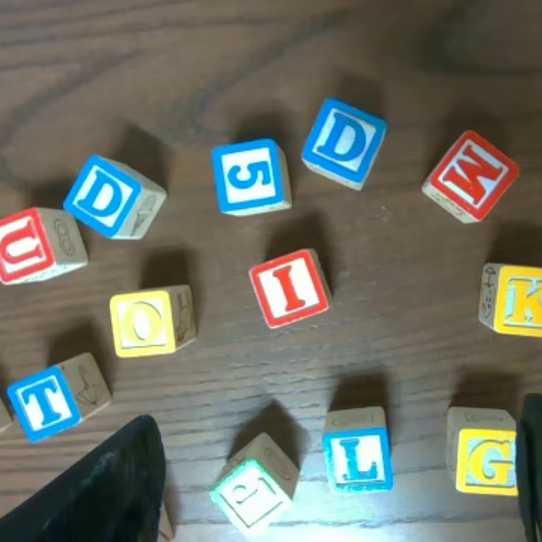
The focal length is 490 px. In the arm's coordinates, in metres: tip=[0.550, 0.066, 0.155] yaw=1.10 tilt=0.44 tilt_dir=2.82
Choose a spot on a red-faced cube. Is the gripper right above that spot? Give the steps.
Red-faced cube: at (289, 283)
Where the gripper would land: (349, 338)
Gap right in the image ≈ -0.027 m
Gap up in the image ≈ 0.028 m
Image right, in the arm's axes = (cos(yaw), sin(yaw)) = (cos(1.10), sin(1.10)) = (0.454, 0.891)
Image up, in the arm's axes = (-sin(yaw), cos(yaw)) = (-0.891, 0.454)
Move = gap right × image right + gap up × image up = -0.027 × (0.454, 0.891) + 0.028 × (-0.891, 0.454) = (-0.037, -0.011) m
Goal = tip + move = (0.550, 0.066) + (-0.037, -0.011) = (0.513, 0.055) m
Length of the move = √((-0.037)² + (-0.011)²) = 0.039 m
Lined up (within 0.02 m)? 0.039 ≥ 0.02, so no
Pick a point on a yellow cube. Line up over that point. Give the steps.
Yellow cube: at (523, 291)
Where the gripper would land: (349, 338)
Gap right in the image ≈ 0.078 m
Gap up in the image ≈ 0.026 m
Image right, in the arm's axes = (cos(yaw), sin(yaw)) = (cos(1.10), sin(1.10)) = (0.454, 0.891)
Image up, in the arm's axes = (-sin(yaw), cos(yaw)) = (-0.891, 0.454)
Move = gap right × image right + gap up × image up = 0.078 × (0.454, 0.891) + 0.026 × (-0.891, 0.454) = (0.012, 0.081) m
Goal = tip + move = (0.550, 0.066) + (0.012, 0.081) = (0.562, 0.147) m
Length of the move = √(0.012² + 0.081²) = 0.082 m
Lined up to begin with (within 0.02 m)? 0.082 ≥ 0.02, so no
